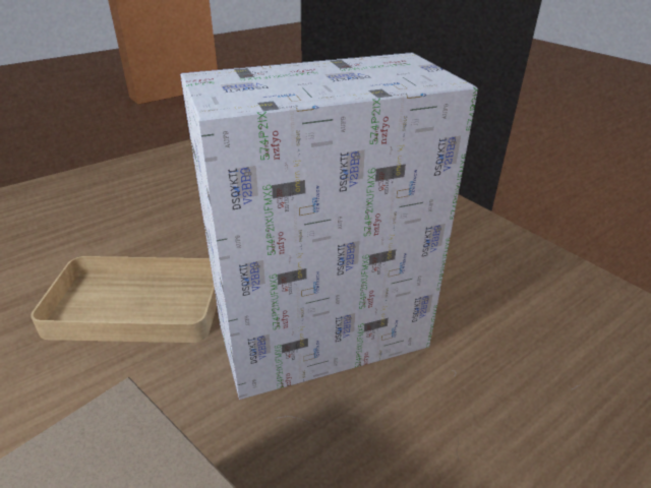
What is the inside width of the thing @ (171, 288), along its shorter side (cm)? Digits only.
8

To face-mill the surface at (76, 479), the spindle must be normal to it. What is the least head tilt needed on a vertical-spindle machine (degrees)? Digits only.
0

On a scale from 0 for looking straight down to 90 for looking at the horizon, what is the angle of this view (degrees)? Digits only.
55

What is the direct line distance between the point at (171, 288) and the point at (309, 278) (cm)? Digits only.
18

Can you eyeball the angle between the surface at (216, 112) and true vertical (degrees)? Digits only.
89

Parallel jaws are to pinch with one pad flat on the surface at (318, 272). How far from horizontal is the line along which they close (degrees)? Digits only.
0

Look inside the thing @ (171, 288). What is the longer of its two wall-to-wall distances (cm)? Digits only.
13

